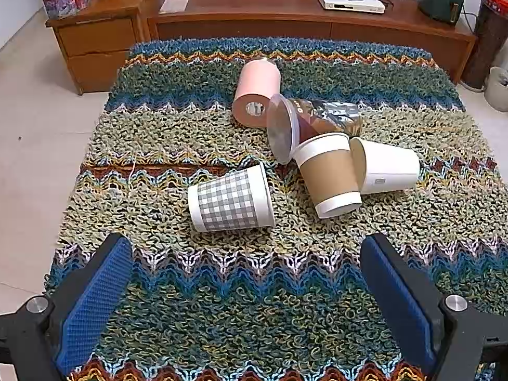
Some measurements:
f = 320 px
Input: How much distance separates the camera from the brown-sleeved paper cup near (328, 173)? No need to be exact.
Output: ~34 centimeters
Input: Determine whether the grey checked paper cup near (230, 198) is narrower than 4 centimeters. Write 1 for yes and 0 for no.
Output: 0
Input: How much distance lies between the pink cup near (257, 87) and the grey checked paper cup near (230, 198), point to point? No need to be exact.
Output: ~18 centimeters
Input: Calculate the distance from the woven multicolour cloth near (242, 302) to the white cup near (387, 166). No need to be exact.
Output: ~22 centimeters
